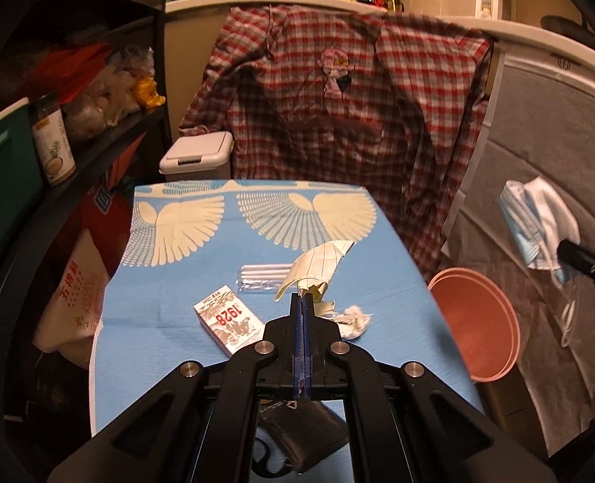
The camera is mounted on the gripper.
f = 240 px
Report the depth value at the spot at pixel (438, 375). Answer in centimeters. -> 21.8 cm.
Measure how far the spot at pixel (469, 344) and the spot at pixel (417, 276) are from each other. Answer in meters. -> Around 0.330 m.
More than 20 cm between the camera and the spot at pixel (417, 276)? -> Yes
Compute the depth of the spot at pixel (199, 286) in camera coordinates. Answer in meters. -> The spot at pixel (199, 286) sits about 0.305 m away.
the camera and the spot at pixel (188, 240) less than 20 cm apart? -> No
